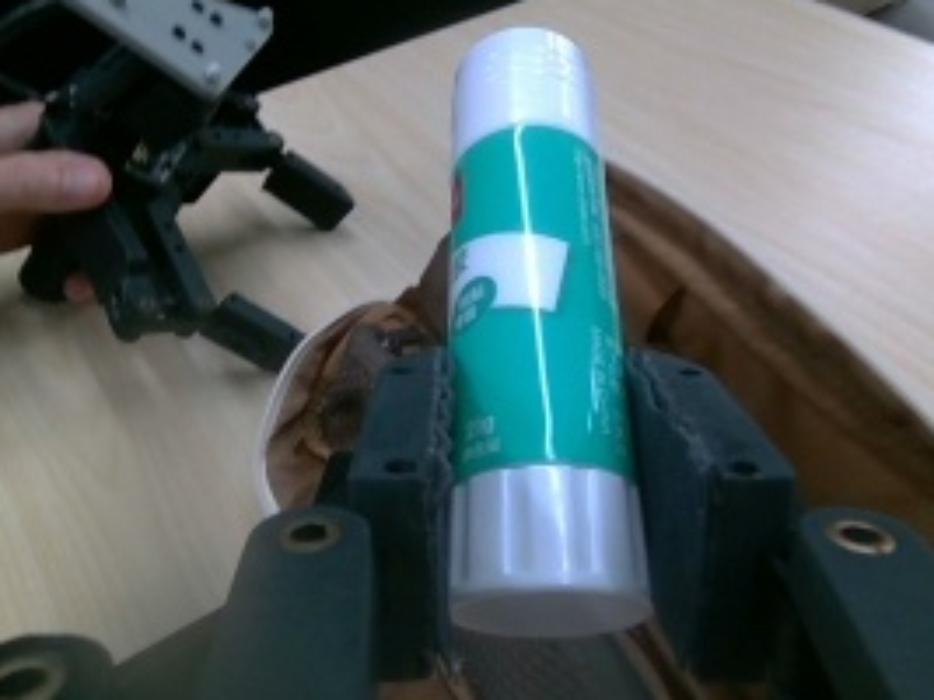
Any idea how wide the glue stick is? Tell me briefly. 2.3cm wide.
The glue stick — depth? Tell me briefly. Maybe 8.1cm.
